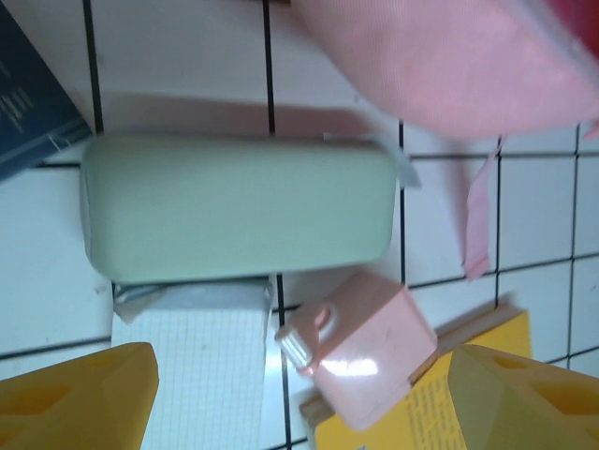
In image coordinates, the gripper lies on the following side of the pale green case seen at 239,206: right.
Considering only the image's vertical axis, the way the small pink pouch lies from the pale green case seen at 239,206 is down.
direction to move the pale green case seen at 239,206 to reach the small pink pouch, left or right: right
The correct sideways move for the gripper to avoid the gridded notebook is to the right.
